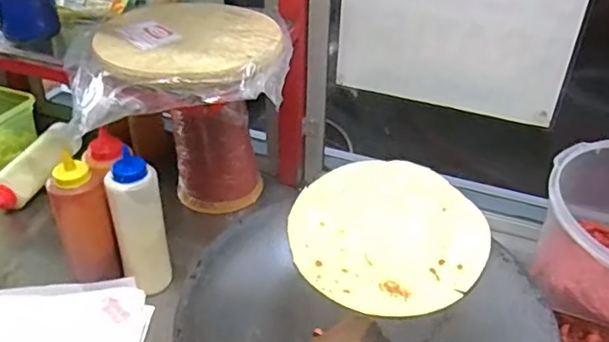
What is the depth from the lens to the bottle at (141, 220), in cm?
71.0
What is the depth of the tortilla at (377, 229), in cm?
61.5
